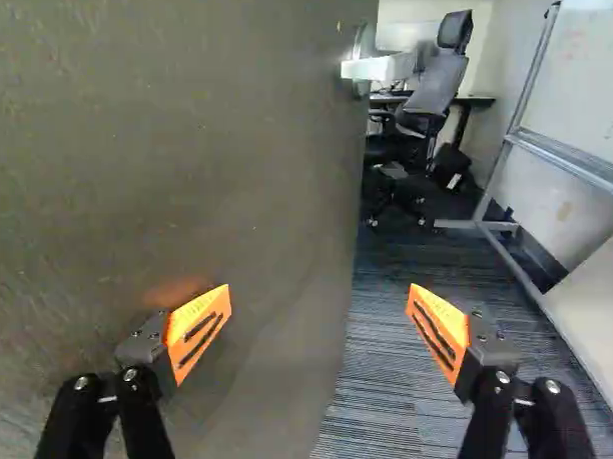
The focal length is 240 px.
Range to point [539, 141]? It's about 108.3 cm away.
Is it the case that point [483, 228] is closer to the camera than point [560, 307]? True or false? False.
Camera-to-point [577, 276] range? Roughly 96.9 cm.
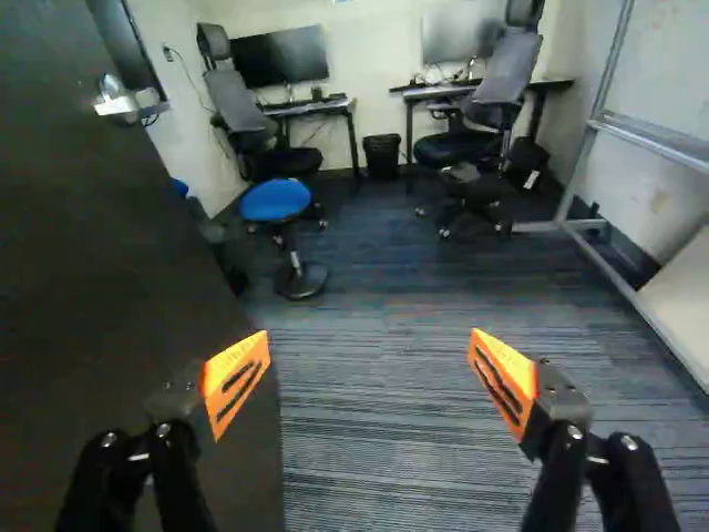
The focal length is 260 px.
Range to point [233, 319]? It's about 73.0 cm away.
Is it the case that point [408, 22] is closer to the camera than point [334, 378]? True or false? False.
Camera-to-point [337, 146] range? Roughly 278.0 cm.
